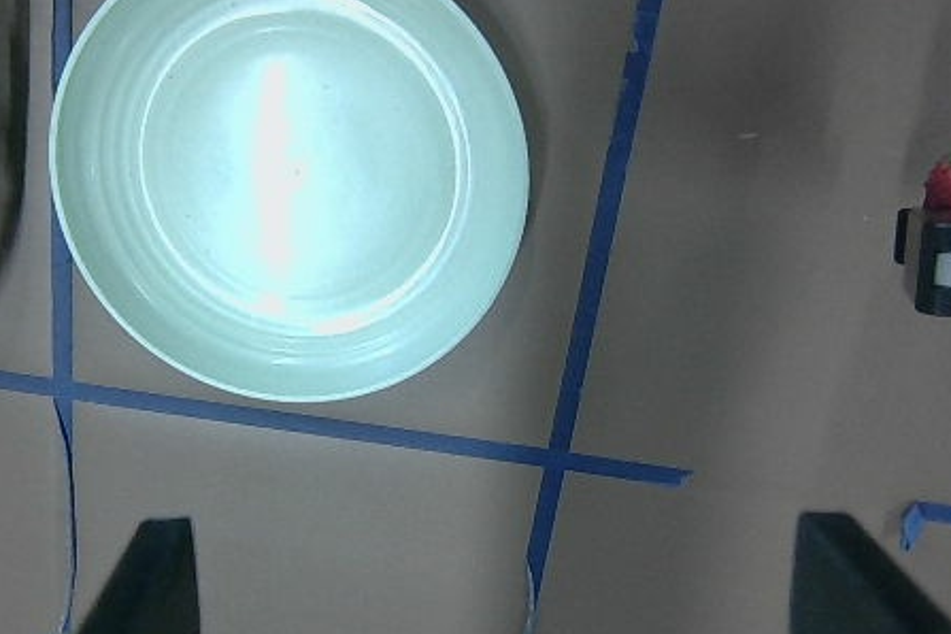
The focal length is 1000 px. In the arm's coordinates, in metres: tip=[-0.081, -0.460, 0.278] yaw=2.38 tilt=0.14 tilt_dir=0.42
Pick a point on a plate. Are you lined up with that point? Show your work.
Plate: at (288, 145)
Going straight down, the gripper lands at: (496, 179)
Offset right in the picture ≈ -0.087 m
Offset up in the picture ≈ 0.012 m
Picture right, in the arm's axes = (cos(yaw), sin(yaw)) = (cos(2.38), sin(2.38)) = (-0.724, 0.690)
Picture up, in the arm's axes = (-sin(yaw), cos(yaw)) = (-0.690, -0.724)
Move = offset right · picture right + offset up · picture up = -0.087 · (-0.724, 0.690) + 0.012 · (-0.690, -0.724) = (0.055, -0.069) m
Target = tip + move = (-0.081, -0.460) + (0.055, -0.069) = (-0.026, -0.529) m
Distance to move = √(0.055² + (-0.069)²) = 0.088 m
Lined up (within 0.02 m)? 0.088 ≥ 0.02, so no
